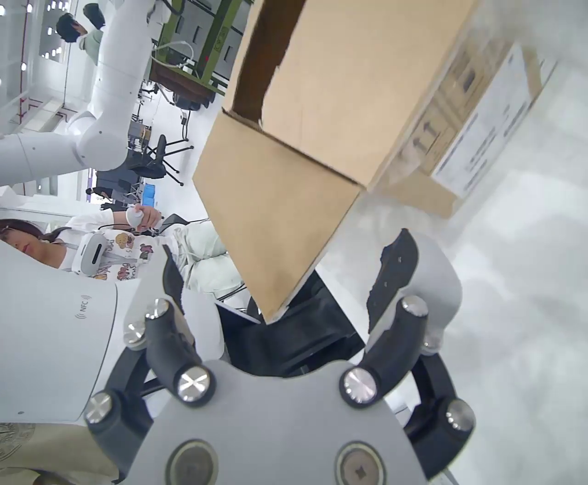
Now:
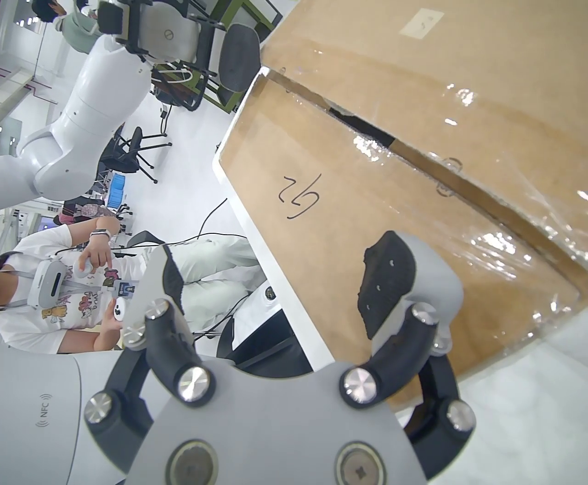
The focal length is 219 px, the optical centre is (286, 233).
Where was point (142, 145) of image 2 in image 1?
[167, 151]
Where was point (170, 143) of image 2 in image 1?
[191, 146]
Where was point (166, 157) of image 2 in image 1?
[189, 161]
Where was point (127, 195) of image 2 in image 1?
[157, 202]
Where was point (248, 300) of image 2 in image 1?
hidden
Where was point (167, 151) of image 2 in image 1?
[190, 155]
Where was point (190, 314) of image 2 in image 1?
[217, 281]
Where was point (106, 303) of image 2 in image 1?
[142, 274]
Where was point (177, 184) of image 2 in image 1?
hidden
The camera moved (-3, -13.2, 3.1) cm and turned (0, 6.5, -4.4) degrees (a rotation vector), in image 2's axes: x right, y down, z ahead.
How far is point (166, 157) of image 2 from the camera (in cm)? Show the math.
In image 1: (189, 161)
Lens distortion: small
With the camera's turn undone = (189, 161) rotated by (0, -6.5, 4.4) degrees = (164, 148)
Parallax in y = 148 - 157 = -9 px, too small to triangulate
Depth by eye ≈ 273.8 cm
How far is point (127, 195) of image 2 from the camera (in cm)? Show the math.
In image 1: (157, 202)
Lens distortion: small
With the camera's turn undone = (157, 202) rotated by (0, -6.5, 4.4) degrees = (124, 188)
Parallax in y = 188 - 195 = -7 px, too small to triangulate
Depth by eye ≈ 359.7 cm
